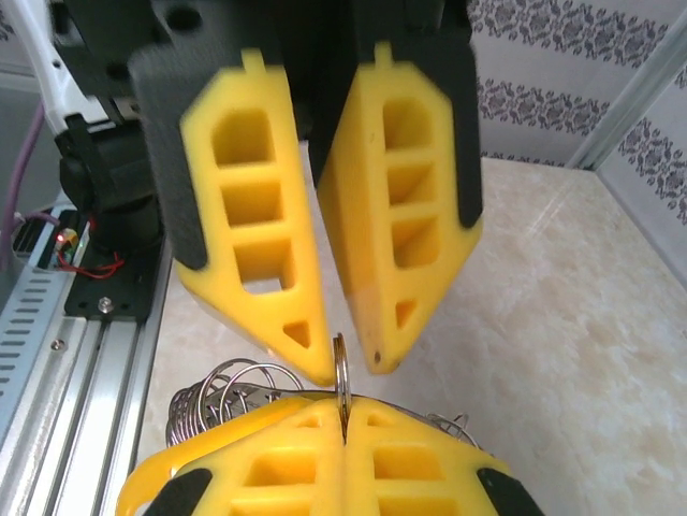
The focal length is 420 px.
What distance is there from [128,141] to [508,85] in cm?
61.8

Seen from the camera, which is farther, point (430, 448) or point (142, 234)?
point (142, 234)

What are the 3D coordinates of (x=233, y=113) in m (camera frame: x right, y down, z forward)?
(-0.020, -0.027, 0.077)

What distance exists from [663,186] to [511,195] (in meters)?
0.269

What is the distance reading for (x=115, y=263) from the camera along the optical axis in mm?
408

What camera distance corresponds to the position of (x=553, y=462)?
0.391 m

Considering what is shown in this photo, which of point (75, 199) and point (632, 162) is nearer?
point (75, 199)

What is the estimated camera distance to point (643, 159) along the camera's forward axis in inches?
28.96

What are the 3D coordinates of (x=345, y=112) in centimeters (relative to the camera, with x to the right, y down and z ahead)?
(0.0, -3.3, 9.3)

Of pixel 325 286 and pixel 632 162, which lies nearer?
pixel 325 286

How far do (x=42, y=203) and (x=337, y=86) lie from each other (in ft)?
1.575

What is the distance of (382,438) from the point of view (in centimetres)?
7.3

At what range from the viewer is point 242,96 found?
7.7cm

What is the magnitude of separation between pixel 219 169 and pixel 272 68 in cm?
2.2

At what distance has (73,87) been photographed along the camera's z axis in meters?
0.311

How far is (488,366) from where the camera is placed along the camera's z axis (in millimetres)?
446

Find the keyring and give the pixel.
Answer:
(340, 377)

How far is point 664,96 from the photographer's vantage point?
705 millimetres
